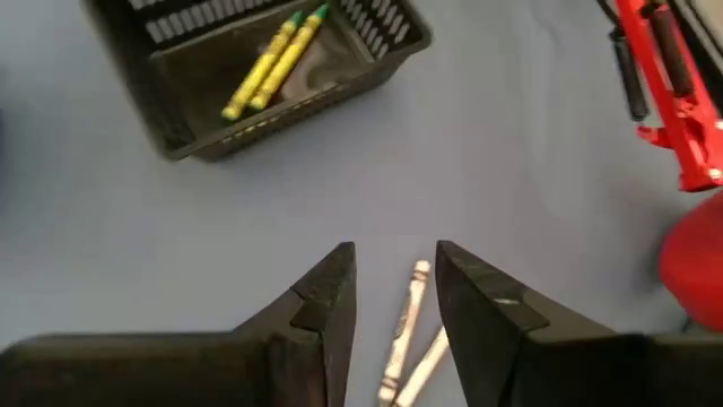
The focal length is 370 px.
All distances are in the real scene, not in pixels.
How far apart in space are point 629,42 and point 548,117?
63mm

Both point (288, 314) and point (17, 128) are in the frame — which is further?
point (17, 128)

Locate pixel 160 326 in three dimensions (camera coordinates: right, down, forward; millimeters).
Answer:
(-108, 66, 197)

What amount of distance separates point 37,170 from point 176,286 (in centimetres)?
10.6

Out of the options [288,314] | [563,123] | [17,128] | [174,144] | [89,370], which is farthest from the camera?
[563,123]

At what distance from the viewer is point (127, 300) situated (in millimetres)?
199

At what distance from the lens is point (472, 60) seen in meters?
0.270

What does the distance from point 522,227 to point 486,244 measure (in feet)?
0.094

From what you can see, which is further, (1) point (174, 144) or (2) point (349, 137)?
(2) point (349, 137)

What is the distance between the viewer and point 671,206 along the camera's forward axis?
0.260 m

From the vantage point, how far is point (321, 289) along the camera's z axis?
0.243 ft

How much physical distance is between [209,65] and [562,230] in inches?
10.11

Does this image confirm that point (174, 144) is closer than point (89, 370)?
No

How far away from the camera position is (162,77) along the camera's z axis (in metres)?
0.231

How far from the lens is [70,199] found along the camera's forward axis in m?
0.208

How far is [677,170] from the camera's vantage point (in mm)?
268

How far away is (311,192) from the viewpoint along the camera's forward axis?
22.8cm

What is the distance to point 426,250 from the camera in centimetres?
22.8

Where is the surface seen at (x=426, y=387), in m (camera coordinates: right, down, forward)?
(0.037, 0.104, 0.207)

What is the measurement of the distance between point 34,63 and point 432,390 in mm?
310

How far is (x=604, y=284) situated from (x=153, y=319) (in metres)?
0.275

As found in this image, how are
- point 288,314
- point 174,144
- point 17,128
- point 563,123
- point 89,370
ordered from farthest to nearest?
point 563,123
point 17,128
point 174,144
point 288,314
point 89,370

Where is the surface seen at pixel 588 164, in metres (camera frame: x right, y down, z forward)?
(0.162, -0.028, 0.260)
